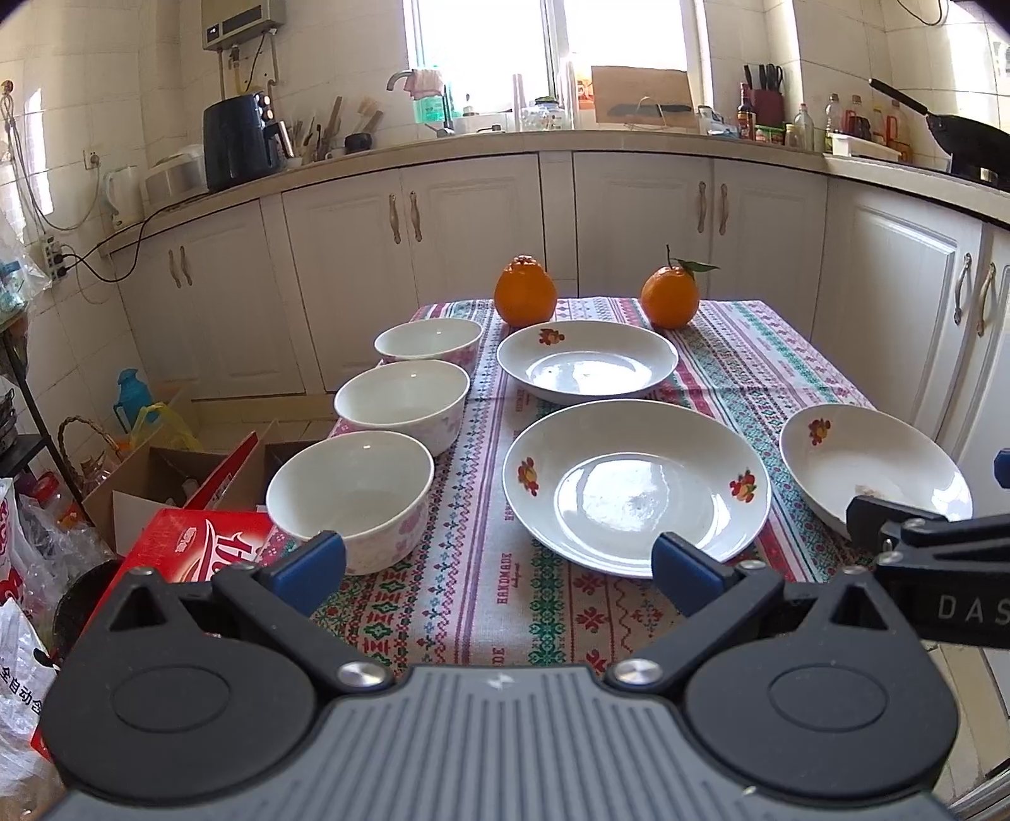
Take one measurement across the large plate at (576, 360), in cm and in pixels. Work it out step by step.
Actual span ~ 17.8 cm
Opposite edges: (504, 370), (675, 349)
Span in the image = sqrt((675 - 504)**2 + (370 - 349)**2) = 172 px
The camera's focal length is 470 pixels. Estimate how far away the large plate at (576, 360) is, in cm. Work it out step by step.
Depth = focal length * actual span / span in the image = 470 * 17.8 / 172 = 48.6 cm
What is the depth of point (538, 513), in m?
0.30
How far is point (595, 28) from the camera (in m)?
1.26
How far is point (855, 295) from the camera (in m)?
0.96
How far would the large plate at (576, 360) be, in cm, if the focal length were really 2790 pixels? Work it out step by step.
Depth = focal length * actual span / span in the image = 2790 * 17.8 / 172 = 288.7 cm
